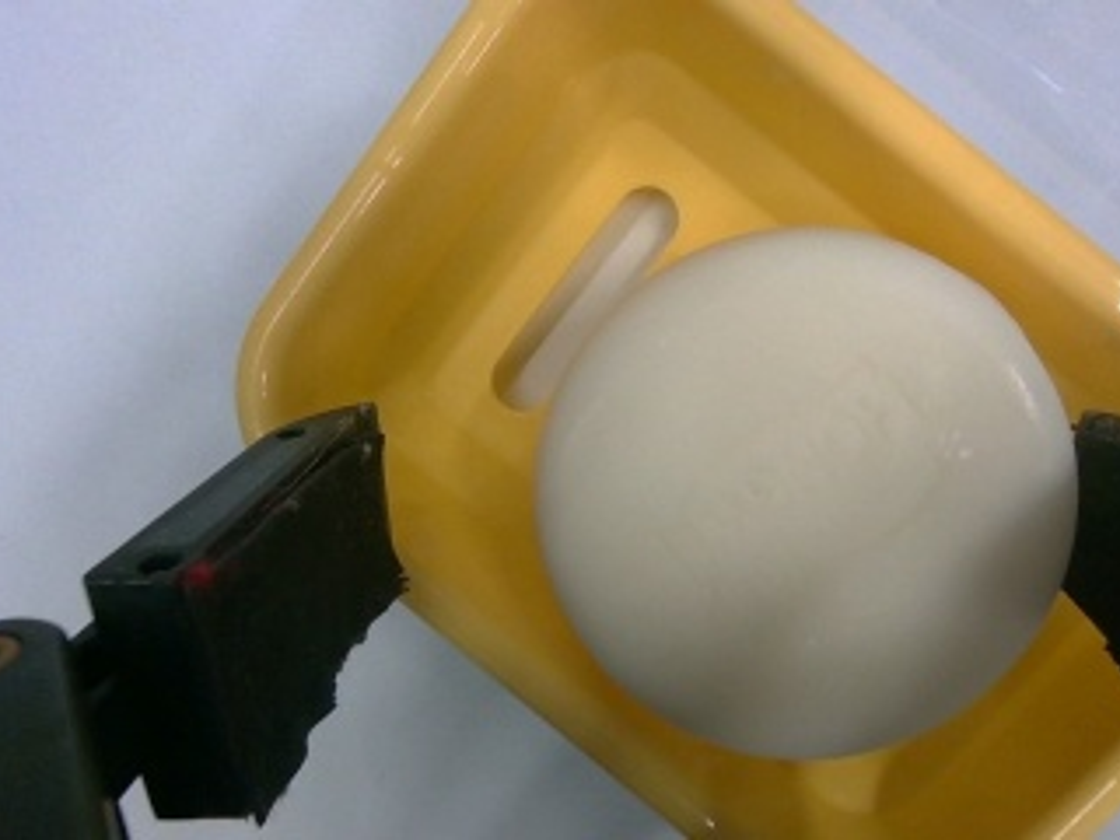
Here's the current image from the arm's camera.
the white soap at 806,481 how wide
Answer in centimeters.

Around 5.8 cm

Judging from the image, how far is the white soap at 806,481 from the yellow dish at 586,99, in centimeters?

Around 6.8 cm

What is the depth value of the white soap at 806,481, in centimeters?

Around 8.4 cm

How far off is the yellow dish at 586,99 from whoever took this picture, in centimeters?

Around 11.4 cm

